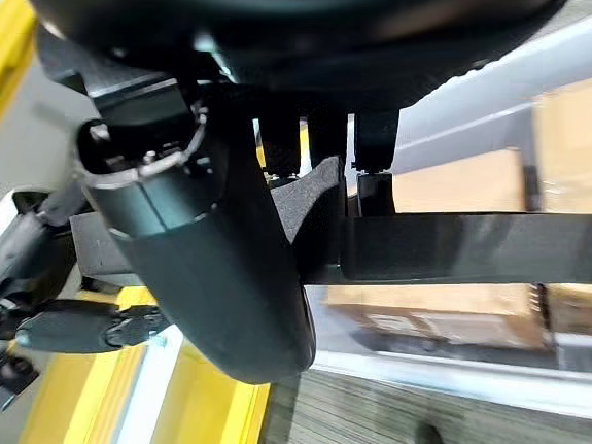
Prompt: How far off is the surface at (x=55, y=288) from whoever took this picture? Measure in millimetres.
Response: 209 mm.

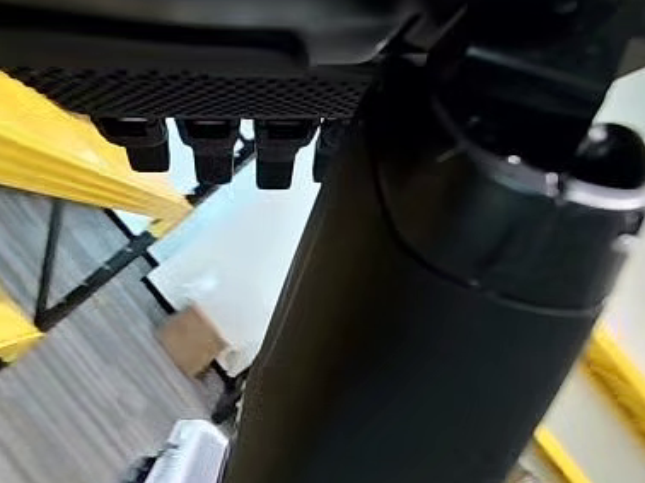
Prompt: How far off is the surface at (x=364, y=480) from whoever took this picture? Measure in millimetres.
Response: 64 mm.

